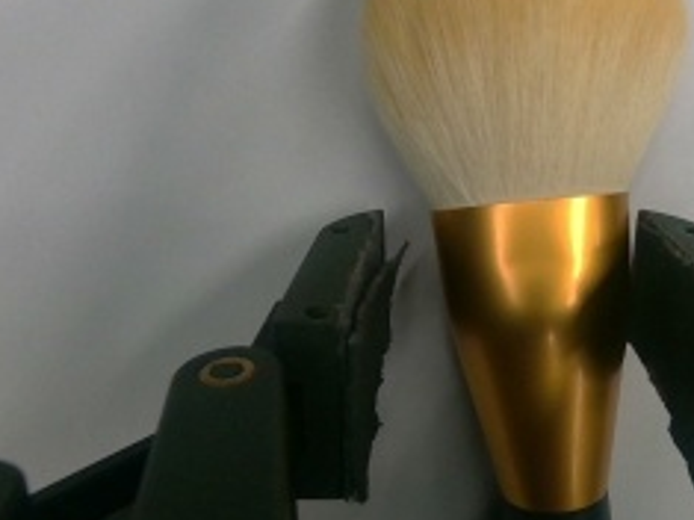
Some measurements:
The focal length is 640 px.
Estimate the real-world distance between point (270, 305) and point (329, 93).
The segment joining point (270, 305) and point (329, 93) has a length of 38 millimetres.
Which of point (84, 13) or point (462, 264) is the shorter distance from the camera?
Out of point (84, 13) and point (462, 264), closest to the camera is point (462, 264).
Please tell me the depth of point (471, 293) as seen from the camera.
Point (471, 293) has a depth from the camera of 92 millimetres.
